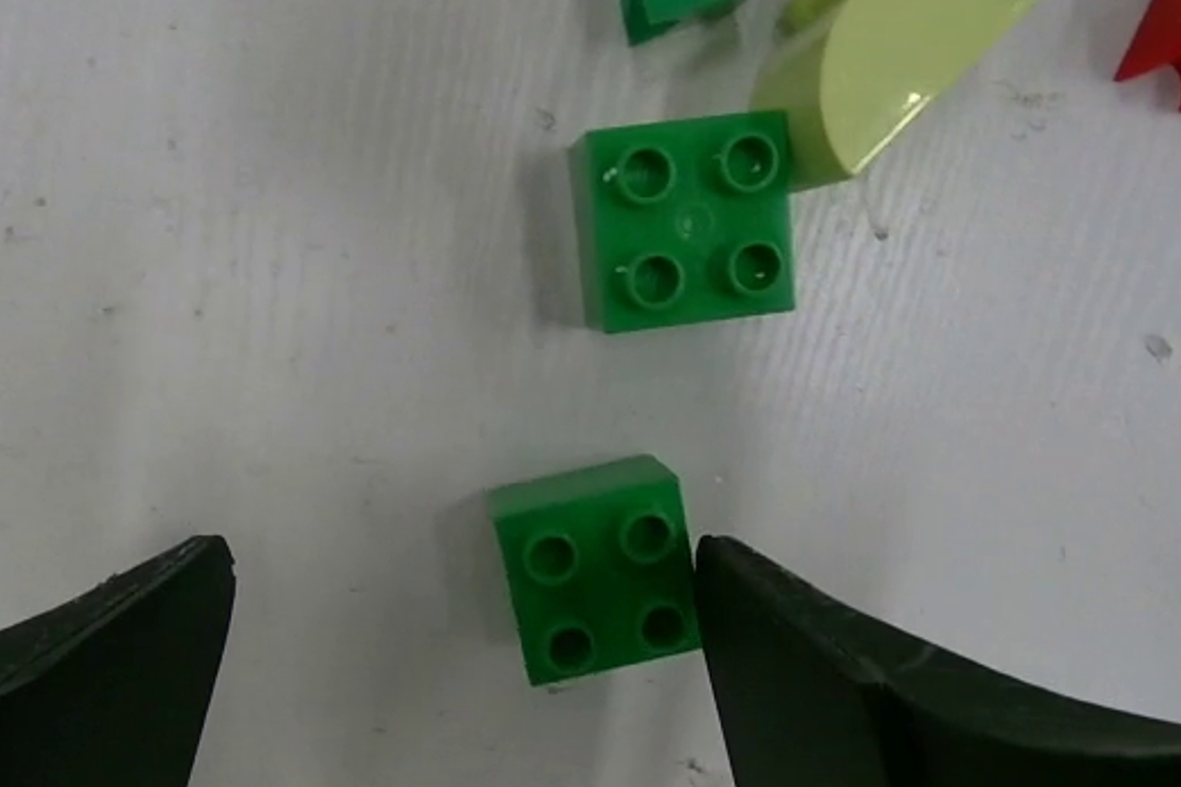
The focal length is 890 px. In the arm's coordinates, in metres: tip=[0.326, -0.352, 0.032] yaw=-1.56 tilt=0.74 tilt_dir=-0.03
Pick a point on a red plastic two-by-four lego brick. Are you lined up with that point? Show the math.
Red plastic two-by-four lego brick: pixel (1173, 37)
Where the gripper would land, going straight down: (457, 535)
Error right in the picture ≈ 0.121 m
Error up in the picture ≈ 0.085 m
Picture right, in the arm's axes = (cos(yaw), sin(yaw)) = (cos(-1.56), sin(-1.56)) = (0.011, -1.000)
Picture up, in the arm's axes = (-sin(yaw), cos(yaw)) = (1.000, 0.011)
Move = error right × picture right + error up × picture up = 0.121 × (0.011, -1.000) + 0.085 × (1.000, 0.011) = (0.086, -0.120) m
New position = tip + move = (0.326, -0.352) + (0.086, -0.120) = (0.412, -0.472) m
Distance to move = √(0.086² + (-0.120)²) = 0.148 m
Lined up (within 0.02 m)? 0.148 ≥ 0.02, so no
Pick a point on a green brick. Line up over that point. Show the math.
Green brick: pixel (592, 538)
Where the gripper would land, going straight down: (457, 535)
Error right in the picture ≈ 0.022 m
Error up in the picture ≈ 0.004 m
Picture right, in the arm's axes = (cos(yaw), sin(yaw)) = (cos(-1.56), sin(-1.56)) = (0.011, -1.000)
Picture up, in the arm's axes = (-sin(yaw), cos(yaw)) = (1.000, 0.011)
Move = error right × picture right + error up × picture up = 0.022 × (0.011, -1.000) + 0.004 × (1.000, 0.011) = (0.004, -0.022) m
New position = tip + move = (0.326, -0.352) + (0.004, -0.022) = (0.330, -0.374) m
Distance to move = √(0.004² + (-0.022)²) = 0.022 m
Lined up before moving (within 0.02 m)? 0.022 ≥ 0.02, so no
